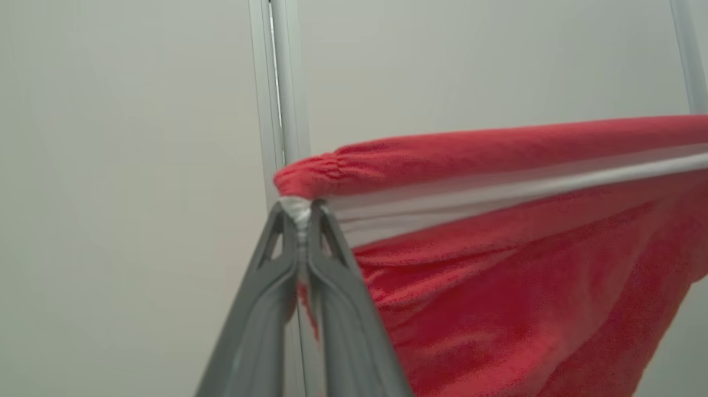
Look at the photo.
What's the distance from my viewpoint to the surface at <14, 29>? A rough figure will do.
About 15 in.
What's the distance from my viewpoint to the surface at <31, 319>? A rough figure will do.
About 14 in.
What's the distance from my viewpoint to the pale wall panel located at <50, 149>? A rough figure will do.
About 15 in.
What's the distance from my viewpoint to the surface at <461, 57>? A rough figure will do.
About 25 in.
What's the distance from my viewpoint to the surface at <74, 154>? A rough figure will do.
About 16 in.
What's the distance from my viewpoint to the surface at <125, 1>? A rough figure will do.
About 17 in.
